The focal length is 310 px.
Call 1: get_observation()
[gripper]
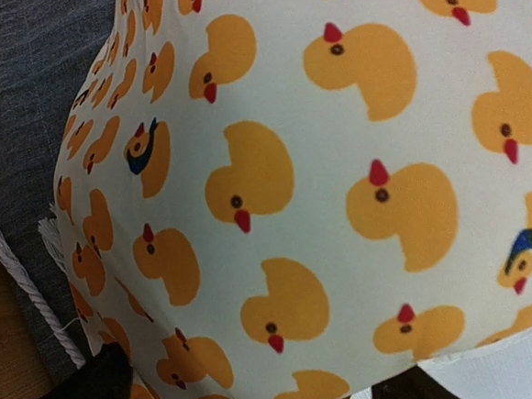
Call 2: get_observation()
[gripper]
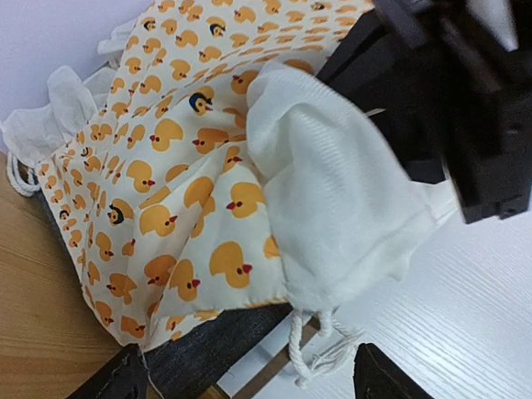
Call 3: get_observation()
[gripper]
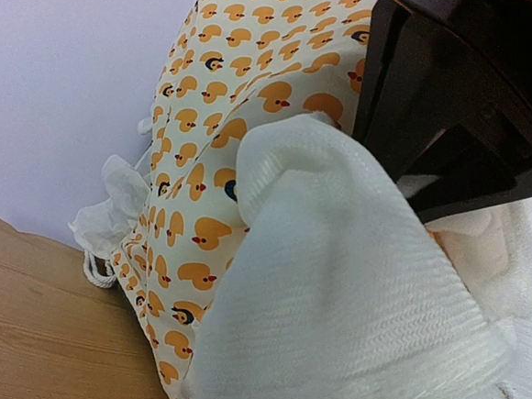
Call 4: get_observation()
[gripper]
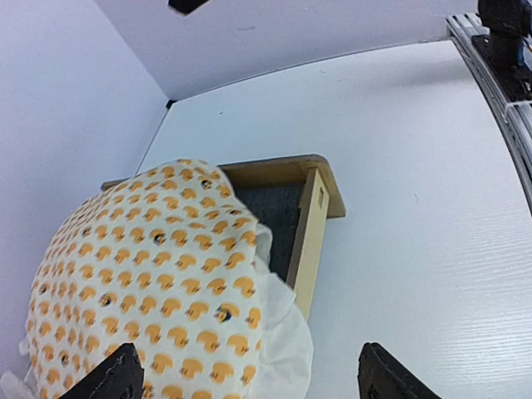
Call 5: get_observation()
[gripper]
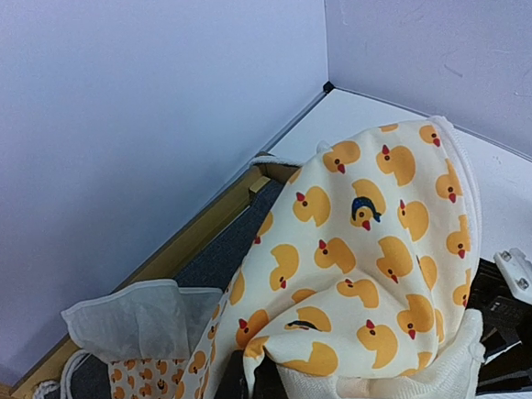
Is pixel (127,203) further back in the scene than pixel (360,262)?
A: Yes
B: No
A
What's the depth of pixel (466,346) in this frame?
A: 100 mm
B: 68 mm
A
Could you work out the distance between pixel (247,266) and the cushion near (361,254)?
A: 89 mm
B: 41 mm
B
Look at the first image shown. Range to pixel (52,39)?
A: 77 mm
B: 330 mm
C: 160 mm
C
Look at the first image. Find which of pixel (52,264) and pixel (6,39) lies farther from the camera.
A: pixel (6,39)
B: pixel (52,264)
A
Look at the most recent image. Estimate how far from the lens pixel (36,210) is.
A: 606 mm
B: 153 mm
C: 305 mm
C
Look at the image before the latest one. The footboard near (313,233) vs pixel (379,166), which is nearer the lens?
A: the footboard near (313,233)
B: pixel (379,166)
A
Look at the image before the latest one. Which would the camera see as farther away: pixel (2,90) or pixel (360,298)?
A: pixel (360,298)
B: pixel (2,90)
B
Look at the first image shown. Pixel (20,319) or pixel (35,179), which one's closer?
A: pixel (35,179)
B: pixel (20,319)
B
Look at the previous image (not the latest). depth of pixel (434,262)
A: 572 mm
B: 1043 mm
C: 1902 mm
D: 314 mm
D
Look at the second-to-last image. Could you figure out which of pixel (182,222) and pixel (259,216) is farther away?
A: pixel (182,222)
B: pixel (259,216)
B
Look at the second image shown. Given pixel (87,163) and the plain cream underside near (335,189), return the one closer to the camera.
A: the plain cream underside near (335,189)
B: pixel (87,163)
A
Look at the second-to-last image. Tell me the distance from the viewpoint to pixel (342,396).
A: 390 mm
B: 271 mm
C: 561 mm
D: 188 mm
B
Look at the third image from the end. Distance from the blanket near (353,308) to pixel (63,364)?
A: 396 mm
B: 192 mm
B
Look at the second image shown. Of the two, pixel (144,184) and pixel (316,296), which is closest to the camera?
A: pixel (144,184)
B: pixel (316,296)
B
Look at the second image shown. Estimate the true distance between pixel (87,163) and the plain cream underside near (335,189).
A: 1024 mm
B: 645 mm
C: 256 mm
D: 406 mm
C
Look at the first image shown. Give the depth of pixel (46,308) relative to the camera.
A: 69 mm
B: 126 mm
B
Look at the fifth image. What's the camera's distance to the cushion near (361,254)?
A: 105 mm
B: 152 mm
A
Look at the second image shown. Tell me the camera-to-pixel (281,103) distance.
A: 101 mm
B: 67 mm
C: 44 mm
A
